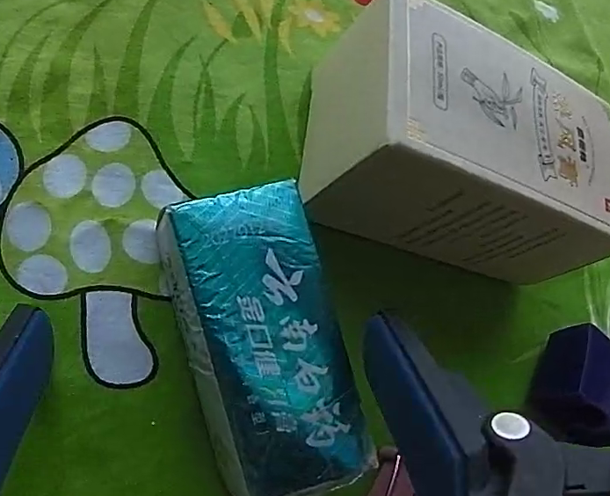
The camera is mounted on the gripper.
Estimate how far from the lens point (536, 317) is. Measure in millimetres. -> Looks like 191 millimetres.
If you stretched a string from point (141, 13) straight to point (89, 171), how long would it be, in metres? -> Close to 0.055 metres.
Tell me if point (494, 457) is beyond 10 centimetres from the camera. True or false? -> False.
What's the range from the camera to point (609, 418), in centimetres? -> Roughly 16.4 centimetres.
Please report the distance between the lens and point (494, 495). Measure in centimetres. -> 7.6 centimetres.
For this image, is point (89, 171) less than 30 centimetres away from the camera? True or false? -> True.
